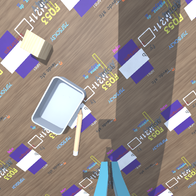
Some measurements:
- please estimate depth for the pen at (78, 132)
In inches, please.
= 9.3
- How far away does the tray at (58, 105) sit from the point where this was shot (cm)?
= 23.6
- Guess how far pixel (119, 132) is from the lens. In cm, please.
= 24.6
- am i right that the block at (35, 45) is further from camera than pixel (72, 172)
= no
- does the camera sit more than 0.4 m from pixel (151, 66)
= no
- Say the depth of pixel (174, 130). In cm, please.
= 24.3
